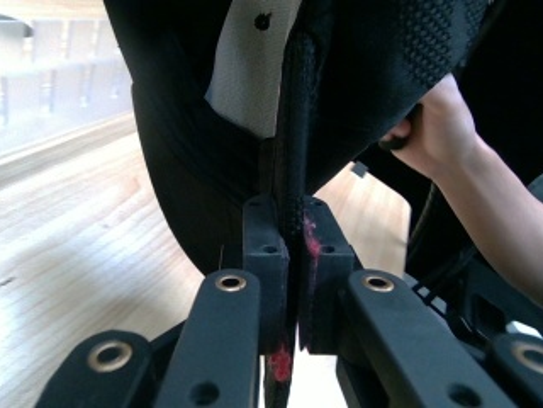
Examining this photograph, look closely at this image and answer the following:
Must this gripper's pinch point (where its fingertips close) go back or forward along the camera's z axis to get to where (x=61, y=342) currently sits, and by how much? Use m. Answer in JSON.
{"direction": "forward", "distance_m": 0.080}

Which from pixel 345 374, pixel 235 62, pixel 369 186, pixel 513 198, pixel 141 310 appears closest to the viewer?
pixel 345 374

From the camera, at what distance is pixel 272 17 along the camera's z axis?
9.7 cm

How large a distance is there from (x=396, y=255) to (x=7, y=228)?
405 millimetres

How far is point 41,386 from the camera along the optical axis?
0.575 feet

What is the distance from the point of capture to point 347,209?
0.485 meters

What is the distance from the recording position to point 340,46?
0.096 meters

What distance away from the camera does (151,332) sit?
0.735 ft

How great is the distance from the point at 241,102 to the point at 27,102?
0.213 metres

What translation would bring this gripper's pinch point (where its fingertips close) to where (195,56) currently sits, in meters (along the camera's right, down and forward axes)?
(-0.027, -0.056, 0.006)

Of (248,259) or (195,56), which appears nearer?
(248,259)

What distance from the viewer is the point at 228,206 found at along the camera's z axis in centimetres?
15.0

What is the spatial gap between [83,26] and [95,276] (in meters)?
0.255

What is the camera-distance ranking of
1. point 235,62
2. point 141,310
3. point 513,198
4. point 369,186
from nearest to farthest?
point 235,62
point 141,310
point 513,198
point 369,186

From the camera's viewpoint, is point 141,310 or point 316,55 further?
point 141,310

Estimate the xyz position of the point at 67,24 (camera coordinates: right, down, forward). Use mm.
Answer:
(-188, -165, 324)

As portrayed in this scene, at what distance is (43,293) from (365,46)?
0.214 meters

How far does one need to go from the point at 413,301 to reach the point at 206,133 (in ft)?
0.304

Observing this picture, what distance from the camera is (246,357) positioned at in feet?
0.176

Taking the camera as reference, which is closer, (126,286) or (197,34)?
(197,34)

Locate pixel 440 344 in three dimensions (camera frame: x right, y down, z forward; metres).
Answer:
(0.026, 0.022, 0.058)

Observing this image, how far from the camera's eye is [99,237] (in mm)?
253

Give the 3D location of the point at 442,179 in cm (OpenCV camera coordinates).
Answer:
(14.5, -2.1, 32.6)

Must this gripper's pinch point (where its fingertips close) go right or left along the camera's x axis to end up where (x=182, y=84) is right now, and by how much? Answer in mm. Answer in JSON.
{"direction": "left", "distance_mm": 32}

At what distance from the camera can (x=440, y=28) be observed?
8.3cm

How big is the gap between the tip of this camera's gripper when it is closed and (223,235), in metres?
0.057

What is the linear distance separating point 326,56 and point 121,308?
0.655 ft
